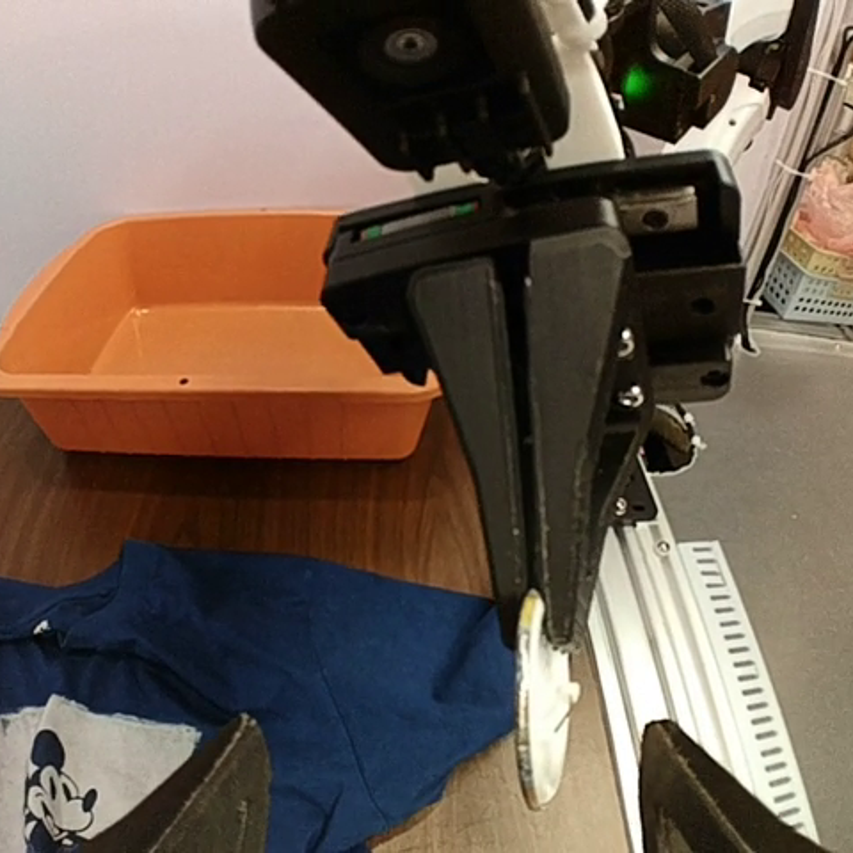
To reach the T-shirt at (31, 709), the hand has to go left.
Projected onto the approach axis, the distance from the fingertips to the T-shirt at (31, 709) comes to 126 mm.
